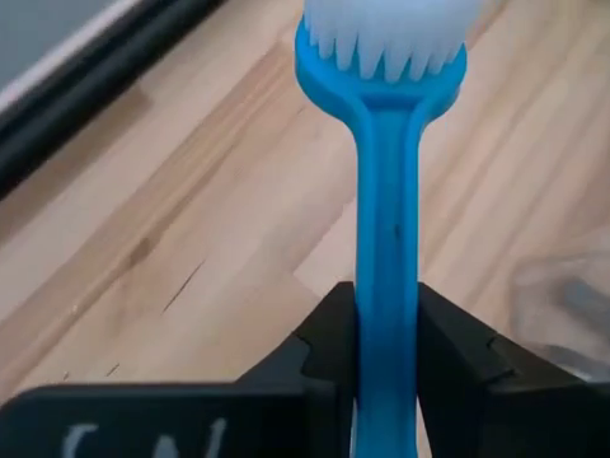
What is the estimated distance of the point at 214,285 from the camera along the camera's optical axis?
0.215 meters

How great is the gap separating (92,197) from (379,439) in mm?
189

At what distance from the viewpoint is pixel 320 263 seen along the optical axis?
8.80 inches

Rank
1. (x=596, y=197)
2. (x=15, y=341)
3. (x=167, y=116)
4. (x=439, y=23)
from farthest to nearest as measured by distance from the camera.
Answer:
(x=596, y=197) → (x=167, y=116) → (x=15, y=341) → (x=439, y=23)

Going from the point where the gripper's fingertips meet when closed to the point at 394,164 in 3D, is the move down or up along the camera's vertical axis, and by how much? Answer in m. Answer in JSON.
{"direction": "up", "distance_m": 0.034}

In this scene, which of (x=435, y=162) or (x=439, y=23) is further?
(x=435, y=162)

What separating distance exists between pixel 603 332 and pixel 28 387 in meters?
0.305

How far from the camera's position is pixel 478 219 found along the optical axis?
0.240 m

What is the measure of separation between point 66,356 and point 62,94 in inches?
4.93

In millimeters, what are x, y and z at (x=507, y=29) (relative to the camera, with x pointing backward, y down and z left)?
(-271, -138, -140)

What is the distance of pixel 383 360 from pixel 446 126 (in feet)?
0.667

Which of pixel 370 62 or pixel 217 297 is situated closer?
pixel 370 62

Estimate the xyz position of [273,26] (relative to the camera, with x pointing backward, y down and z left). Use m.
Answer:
(-0.249, -0.121, 0.018)

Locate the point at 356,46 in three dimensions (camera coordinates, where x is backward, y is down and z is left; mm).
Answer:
(-81, -36, -10)

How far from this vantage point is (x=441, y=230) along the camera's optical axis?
23.6 centimetres

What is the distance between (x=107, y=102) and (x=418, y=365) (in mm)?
211

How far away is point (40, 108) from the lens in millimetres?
209

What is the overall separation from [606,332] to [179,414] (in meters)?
0.276

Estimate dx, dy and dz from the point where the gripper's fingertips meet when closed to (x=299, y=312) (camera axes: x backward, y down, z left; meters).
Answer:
(-0.109, 0.024, 0.024)

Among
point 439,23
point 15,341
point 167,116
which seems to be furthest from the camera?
point 167,116

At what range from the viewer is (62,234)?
0.212 m

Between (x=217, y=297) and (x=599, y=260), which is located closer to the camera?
(x=217, y=297)

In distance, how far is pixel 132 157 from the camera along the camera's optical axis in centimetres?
22.3

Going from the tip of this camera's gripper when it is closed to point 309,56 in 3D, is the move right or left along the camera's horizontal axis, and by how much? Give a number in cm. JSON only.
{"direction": "left", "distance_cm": 2.0}

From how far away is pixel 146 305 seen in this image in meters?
0.209

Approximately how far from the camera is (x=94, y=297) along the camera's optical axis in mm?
208

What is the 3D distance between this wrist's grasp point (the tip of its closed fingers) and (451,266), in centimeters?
14.0
